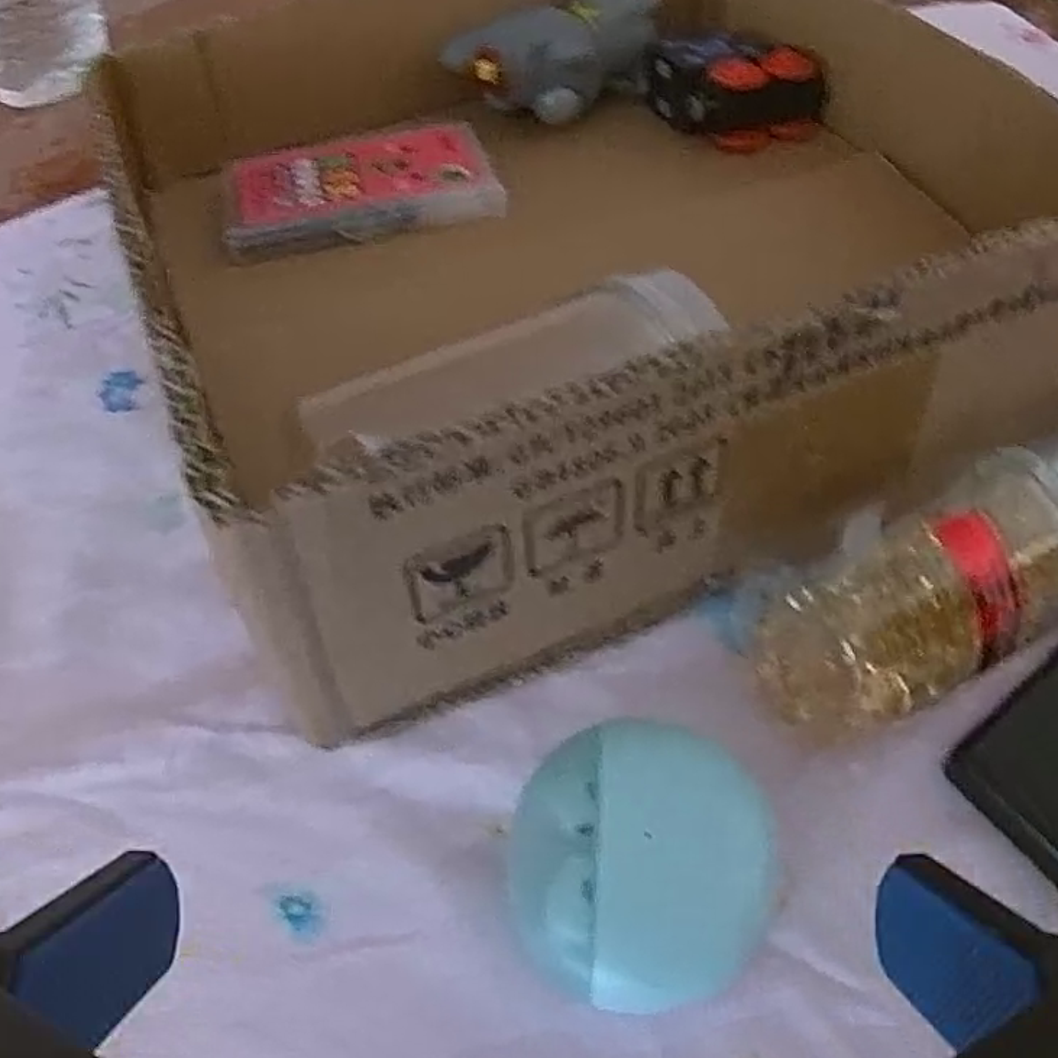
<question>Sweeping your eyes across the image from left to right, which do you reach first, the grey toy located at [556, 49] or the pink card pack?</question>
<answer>The pink card pack</answer>
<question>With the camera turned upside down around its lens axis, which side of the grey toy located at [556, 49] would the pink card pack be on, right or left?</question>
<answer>Right</answer>
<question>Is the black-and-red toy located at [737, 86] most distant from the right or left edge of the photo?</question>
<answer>Left</answer>
